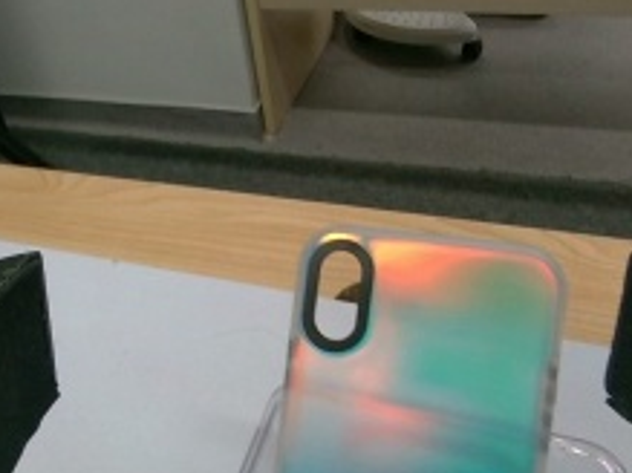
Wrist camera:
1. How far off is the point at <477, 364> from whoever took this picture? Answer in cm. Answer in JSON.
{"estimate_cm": 17.1}
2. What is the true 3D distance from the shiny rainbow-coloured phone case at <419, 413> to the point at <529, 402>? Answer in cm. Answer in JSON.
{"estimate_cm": 2.9}
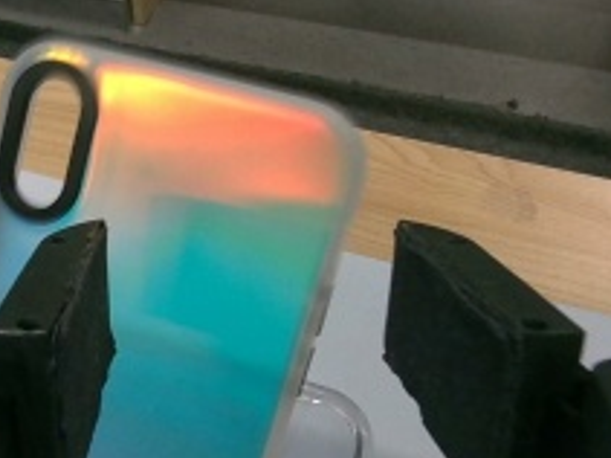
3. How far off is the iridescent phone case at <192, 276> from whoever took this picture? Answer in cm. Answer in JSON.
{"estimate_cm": 11.9}
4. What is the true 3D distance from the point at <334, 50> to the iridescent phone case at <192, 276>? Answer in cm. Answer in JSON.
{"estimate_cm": 138.8}
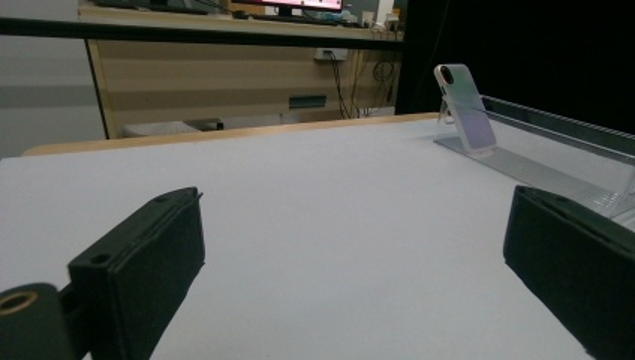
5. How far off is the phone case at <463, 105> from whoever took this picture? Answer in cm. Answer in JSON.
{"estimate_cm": 49.2}
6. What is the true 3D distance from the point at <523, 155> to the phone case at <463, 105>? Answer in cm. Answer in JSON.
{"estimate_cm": 11.6}
